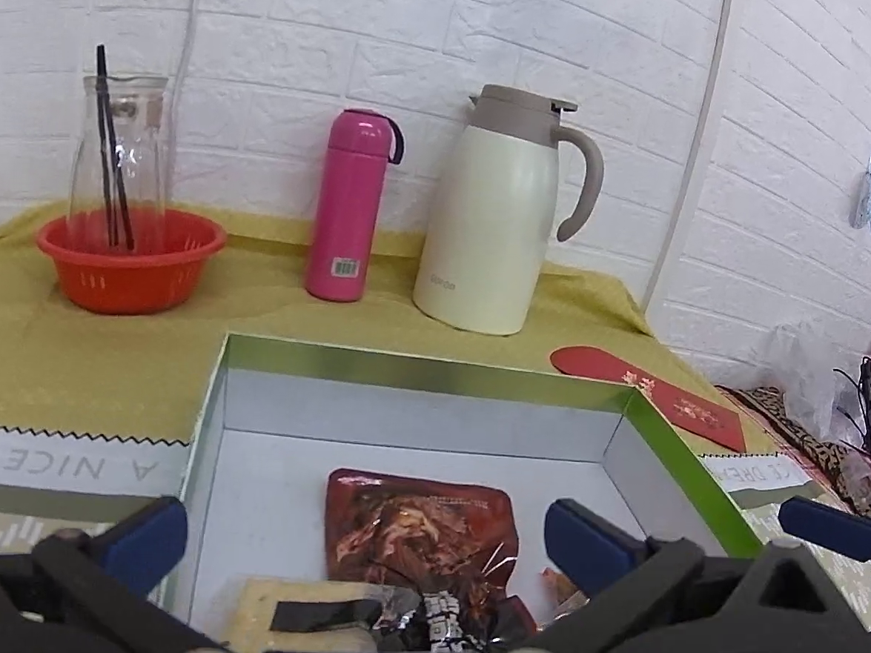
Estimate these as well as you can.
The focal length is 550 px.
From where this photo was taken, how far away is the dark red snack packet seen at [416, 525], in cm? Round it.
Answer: 28 centimeters
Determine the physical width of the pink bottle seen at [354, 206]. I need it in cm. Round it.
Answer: 6 centimeters
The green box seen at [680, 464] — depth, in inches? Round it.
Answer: 12 inches
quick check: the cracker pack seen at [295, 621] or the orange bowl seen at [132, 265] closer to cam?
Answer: the cracker pack
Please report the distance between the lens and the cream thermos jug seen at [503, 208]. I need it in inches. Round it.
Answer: 21 inches
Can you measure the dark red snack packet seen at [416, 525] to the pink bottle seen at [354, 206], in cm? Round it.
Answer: 36 centimeters
